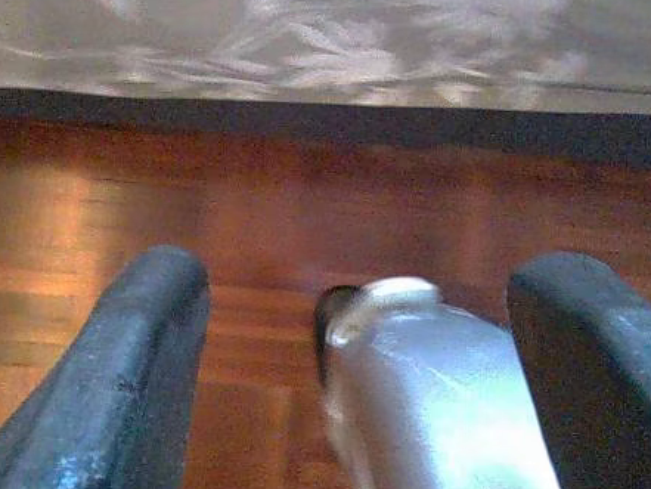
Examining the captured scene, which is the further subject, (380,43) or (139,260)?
(380,43)

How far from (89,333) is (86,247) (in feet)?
2.039

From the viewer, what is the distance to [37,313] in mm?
641

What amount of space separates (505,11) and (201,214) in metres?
0.412

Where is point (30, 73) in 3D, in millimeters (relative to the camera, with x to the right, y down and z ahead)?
(-192, -111, 383)

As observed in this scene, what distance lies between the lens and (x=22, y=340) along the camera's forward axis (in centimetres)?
64.0

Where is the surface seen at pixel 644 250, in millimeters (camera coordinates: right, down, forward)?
(354, 7, 666)

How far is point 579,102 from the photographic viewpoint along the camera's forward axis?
407mm

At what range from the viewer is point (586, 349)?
7.6 centimetres

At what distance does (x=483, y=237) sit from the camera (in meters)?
0.657

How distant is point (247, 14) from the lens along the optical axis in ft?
1.065

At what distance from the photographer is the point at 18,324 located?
64.1 cm

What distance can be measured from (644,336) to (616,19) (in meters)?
0.299

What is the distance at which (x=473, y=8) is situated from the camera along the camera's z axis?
0.316 metres

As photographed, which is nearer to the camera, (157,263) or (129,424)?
(129,424)

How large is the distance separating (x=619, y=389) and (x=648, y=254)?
680 mm

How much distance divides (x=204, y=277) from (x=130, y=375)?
3.7 centimetres

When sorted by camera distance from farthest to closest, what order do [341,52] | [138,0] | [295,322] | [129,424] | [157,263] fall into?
[295,322]
[341,52]
[138,0]
[157,263]
[129,424]

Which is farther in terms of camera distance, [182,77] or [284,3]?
[182,77]

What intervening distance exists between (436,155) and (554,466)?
1.916 feet

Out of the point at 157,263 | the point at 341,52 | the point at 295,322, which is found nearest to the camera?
the point at 157,263

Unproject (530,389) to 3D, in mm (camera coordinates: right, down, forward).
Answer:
(34, 24, 98)

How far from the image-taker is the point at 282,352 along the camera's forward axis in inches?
25.29
